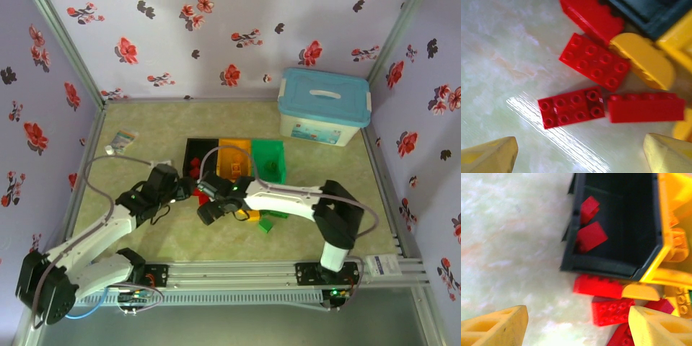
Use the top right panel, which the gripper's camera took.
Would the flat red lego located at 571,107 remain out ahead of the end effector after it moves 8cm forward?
No
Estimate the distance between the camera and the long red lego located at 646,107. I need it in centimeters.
Roughly 12.1cm
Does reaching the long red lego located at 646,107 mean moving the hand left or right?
Right
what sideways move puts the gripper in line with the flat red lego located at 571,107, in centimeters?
Left by 0.8cm
